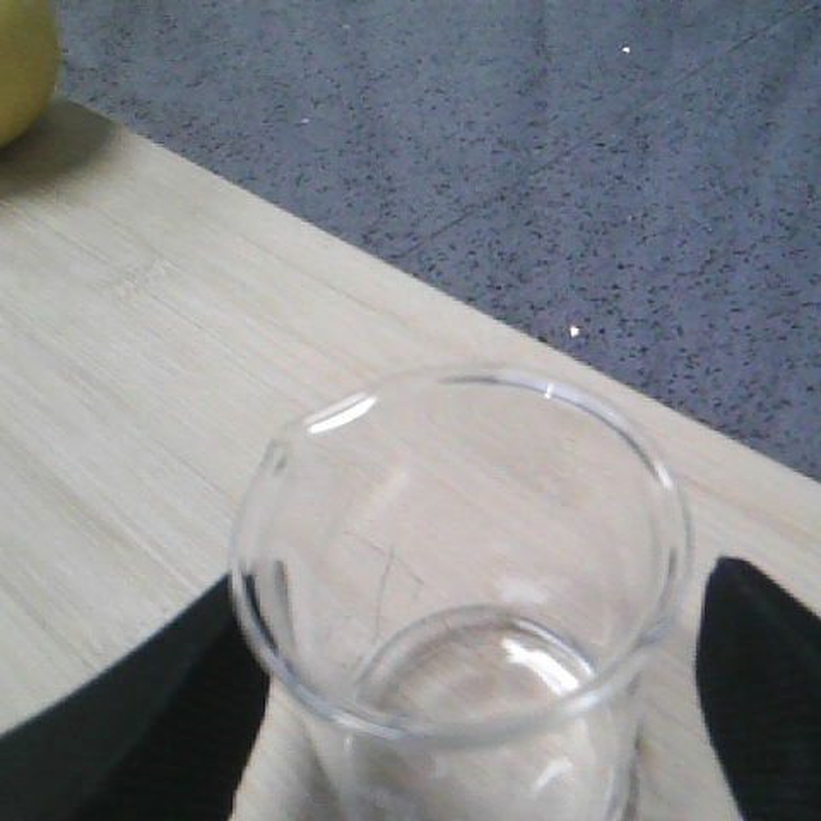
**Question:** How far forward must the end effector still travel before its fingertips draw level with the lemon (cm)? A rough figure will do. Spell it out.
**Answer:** sixteen centimetres

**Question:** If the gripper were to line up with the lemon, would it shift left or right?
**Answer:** left

